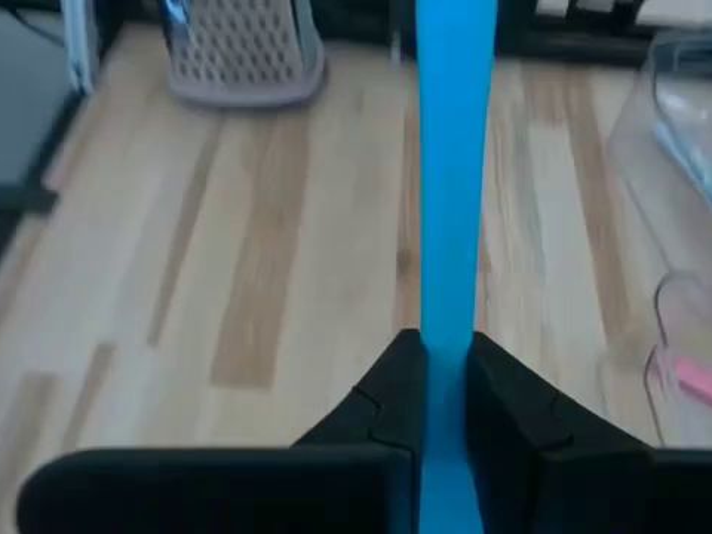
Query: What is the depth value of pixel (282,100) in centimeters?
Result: Pixel (282,100) sits about 48.7 centimetres away.
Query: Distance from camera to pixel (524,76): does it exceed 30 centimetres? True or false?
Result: true
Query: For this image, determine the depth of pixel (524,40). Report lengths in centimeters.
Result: That's 54.3 centimetres.
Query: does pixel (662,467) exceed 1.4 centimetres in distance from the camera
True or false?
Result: true
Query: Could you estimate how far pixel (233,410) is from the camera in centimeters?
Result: Depth: 35.3 centimetres.
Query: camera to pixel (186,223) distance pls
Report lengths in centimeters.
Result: Depth: 43.4 centimetres.
